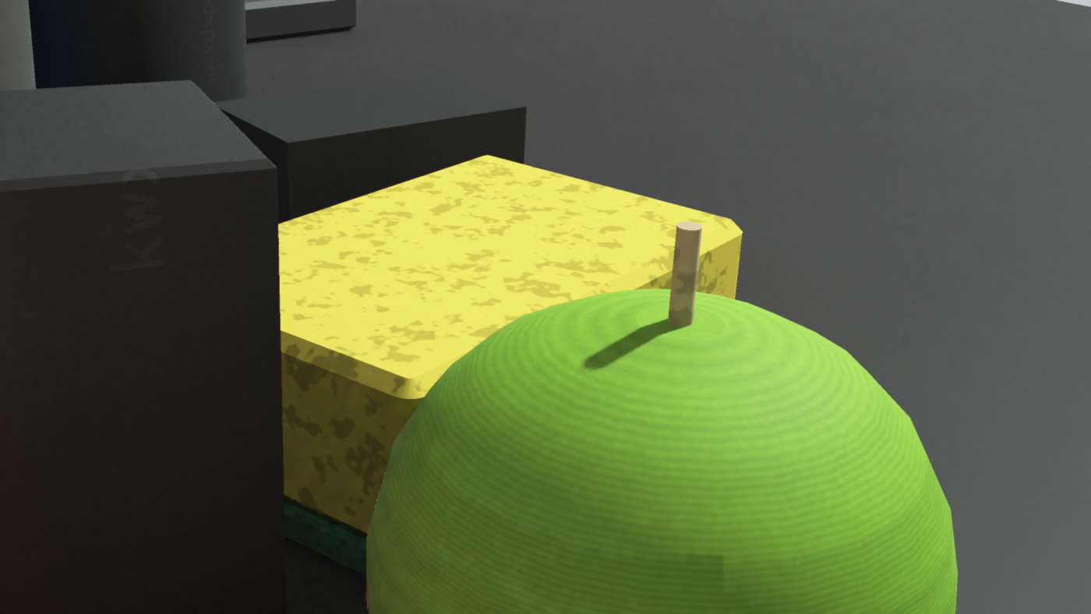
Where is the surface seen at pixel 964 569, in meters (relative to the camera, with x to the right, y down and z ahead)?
(0.061, 0.038, 0.212)

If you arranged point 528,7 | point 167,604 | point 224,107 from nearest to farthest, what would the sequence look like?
point 167,604 < point 224,107 < point 528,7

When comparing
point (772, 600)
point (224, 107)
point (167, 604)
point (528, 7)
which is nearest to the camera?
point (772, 600)

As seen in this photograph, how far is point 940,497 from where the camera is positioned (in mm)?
145

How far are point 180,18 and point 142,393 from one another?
235 millimetres

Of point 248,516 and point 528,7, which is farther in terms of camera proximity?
point 528,7

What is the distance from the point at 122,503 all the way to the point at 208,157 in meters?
0.036

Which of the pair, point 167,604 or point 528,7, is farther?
point 528,7

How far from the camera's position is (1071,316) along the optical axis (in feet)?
1.003

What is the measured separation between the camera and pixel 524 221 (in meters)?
0.246

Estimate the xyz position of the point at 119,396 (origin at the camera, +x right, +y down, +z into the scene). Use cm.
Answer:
(-4.1, 0.9, 14.0)

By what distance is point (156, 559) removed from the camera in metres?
0.149

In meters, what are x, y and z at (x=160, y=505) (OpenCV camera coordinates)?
(-0.039, 0.020, 0.147)

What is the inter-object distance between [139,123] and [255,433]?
0.034 m

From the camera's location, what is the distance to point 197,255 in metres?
0.138

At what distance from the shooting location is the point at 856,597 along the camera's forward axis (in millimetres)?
129

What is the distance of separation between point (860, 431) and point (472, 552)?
3.8cm

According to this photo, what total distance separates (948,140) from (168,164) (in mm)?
336

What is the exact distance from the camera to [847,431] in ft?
0.444

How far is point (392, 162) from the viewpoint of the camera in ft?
0.979

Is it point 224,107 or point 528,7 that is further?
point 528,7

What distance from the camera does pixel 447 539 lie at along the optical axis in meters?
0.134
